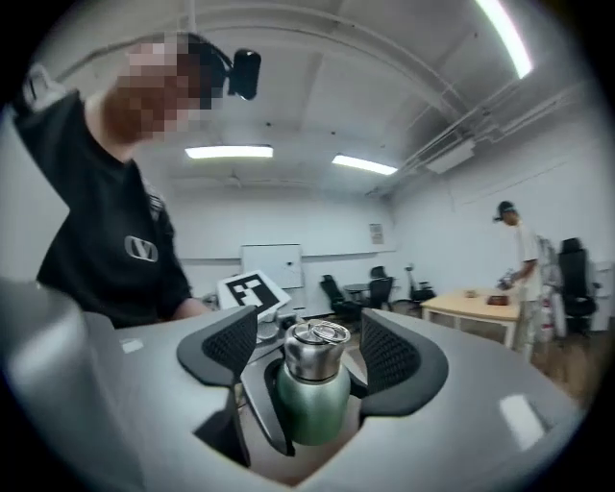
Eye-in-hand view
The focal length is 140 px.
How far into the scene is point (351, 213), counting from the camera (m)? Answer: 3.685 m
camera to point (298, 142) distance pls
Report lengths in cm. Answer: 236.7 cm
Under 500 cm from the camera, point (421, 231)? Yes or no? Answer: yes
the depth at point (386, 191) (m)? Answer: 3.793 m
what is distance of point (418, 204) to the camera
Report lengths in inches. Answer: 119.5 in
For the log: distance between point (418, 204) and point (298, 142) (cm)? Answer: 315.0 cm
